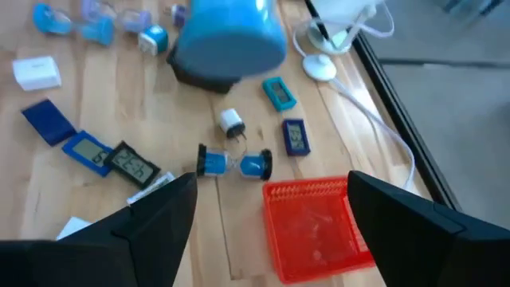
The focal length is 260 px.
left or right from the jaws to the red tray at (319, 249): Right.
the red tray forward distance from tips along the approach axis: 17.9 centimeters.
the red tray above/below tool axis (wrist cam): Down 20.6 centimeters.
